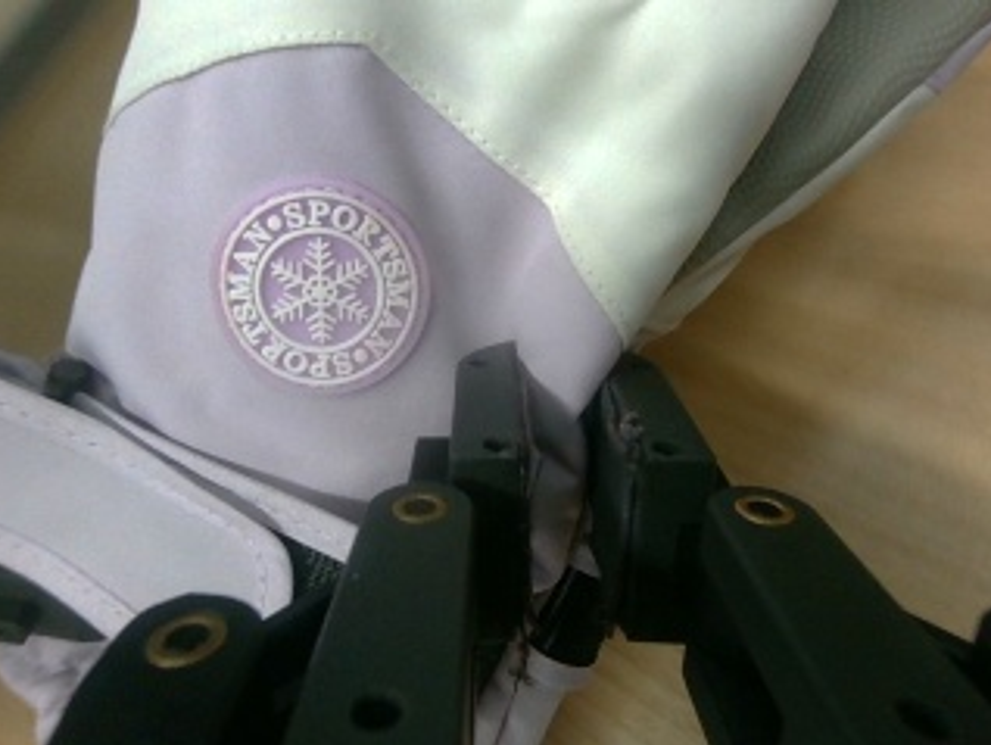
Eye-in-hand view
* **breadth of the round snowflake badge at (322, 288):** 2.9 centimeters
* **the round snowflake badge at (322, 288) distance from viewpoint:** 9.7 centimeters
